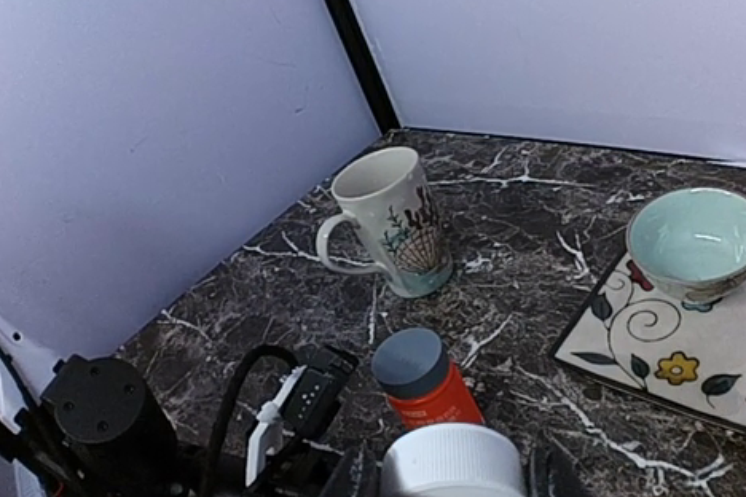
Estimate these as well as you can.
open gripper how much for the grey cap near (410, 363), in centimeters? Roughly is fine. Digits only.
5
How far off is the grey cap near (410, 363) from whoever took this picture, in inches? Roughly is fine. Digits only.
14
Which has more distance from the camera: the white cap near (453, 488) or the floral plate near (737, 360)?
floral plate
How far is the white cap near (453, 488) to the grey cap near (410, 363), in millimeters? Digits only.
273
